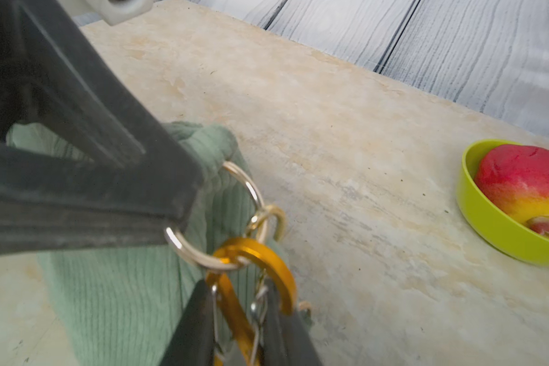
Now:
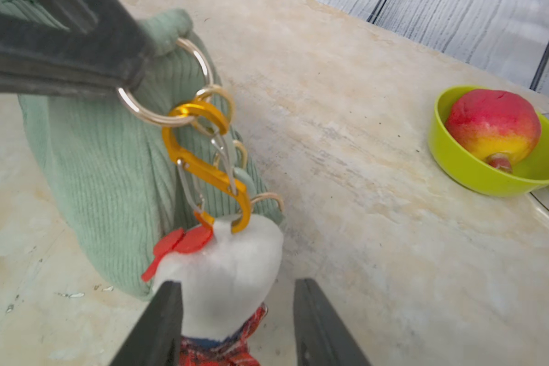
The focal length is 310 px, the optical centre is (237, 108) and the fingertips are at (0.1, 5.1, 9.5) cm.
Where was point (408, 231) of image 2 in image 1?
[450, 310]
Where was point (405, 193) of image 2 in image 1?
[440, 263]
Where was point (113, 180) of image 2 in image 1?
[129, 296]
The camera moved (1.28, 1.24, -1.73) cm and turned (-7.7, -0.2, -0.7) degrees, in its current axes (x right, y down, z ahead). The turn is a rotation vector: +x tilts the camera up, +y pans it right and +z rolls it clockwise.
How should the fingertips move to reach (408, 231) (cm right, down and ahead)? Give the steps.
Same point in image 1: (450, 310)
Lens distortion: small, but non-square pixels can throw off triangulation
Estimated depth ≈ 26.0 cm
Right of the camera ≈ 14.3 cm
Down from the camera ≈ 9.6 cm
Offset = (right, down, depth) - fingertips = (14.3, 9.6, 26.0) - (0.1, 5.1, 9.5) = (14.2, 4.5, 16.5) cm
Between the fingers? no
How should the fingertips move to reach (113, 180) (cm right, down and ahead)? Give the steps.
Same point in image 1: (129, 296)
Lens distortion: small, but non-square pixels can throw off triangulation
Estimated depth ≈ 13.1 cm
Right of the camera = (x - centre x) × depth / focal length = (113 - 237) × 13.1 / 310 = -5.2 cm
Down from the camera = (y - centre y) × depth / focal length = (180 - 108) × 13.1 / 310 = 3.0 cm
Offset = (right, down, depth) - fingertips = (-5.2, 3.0, 13.1) - (0.1, 5.1, 9.5) = (-5.3, -2.1, 3.6) cm
Between the fingers? no
